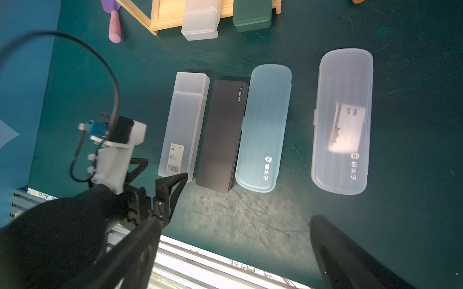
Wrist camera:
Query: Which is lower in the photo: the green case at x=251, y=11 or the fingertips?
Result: The fingertips
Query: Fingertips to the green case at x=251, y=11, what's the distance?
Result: 331 millimetres
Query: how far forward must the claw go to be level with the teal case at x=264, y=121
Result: 216 millimetres
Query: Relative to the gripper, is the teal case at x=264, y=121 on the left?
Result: Nope
